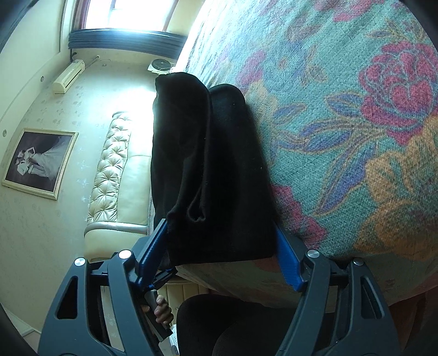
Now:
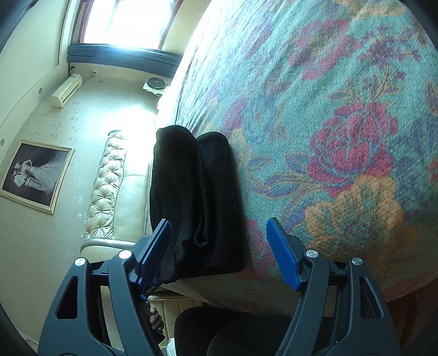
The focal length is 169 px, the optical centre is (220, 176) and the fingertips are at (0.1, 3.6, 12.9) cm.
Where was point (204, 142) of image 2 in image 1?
[216, 93]
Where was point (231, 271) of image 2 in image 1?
[249, 258]
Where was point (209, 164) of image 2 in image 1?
[222, 117]
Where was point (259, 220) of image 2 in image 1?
[294, 186]
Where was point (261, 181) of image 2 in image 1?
[294, 133]
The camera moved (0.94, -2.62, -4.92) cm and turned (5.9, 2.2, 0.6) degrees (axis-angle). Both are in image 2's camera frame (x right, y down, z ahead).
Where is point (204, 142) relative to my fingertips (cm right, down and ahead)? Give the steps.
Same point in image 1: (216, 93)
Lens distortion: too large to triangulate
Estimated depth ≈ 22.9 cm
Right of the camera = (x - centre x) * depth / focal length = (204 - 220) * 22.9 / 169 = -2.2 cm
Down from the camera = (y - centre y) * depth / focal length = (142 - 176) * 22.9 / 169 = -4.6 cm
Offset = (right, down, depth) - fingertips = (-2.2, -4.6, 22.9) - (0.1, 3.6, 12.9) = (-2.3, -8.2, 10.0) cm
Would the fingertips close on that exact spot? no
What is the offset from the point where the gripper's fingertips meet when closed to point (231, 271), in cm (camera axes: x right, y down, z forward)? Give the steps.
Same point in image 1: (249, 258)
Lens distortion: too large to triangulate
Estimated depth ≈ 16.5 cm
Right of the camera ≈ 1.2 cm
Down from the camera ≈ 10.5 cm
Offset = (right, down, depth) - fingertips = (1.2, 10.5, 16.5) - (0.1, 3.6, 12.9) = (1.1, 6.9, 3.6) cm
Would the fingertips close on that exact spot? no
